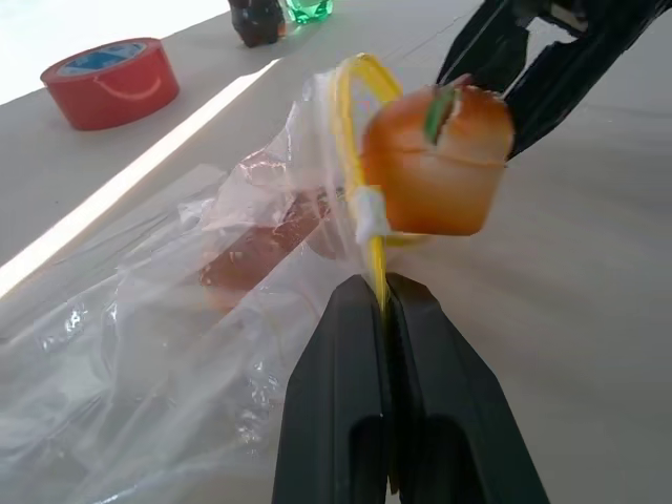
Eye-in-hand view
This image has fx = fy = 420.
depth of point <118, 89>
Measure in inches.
15.0 in
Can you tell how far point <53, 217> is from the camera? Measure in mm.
281 mm
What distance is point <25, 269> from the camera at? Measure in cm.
24.1 cm
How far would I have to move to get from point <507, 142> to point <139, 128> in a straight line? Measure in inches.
14.5 in
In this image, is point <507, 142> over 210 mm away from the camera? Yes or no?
No
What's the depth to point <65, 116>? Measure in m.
0.395 m
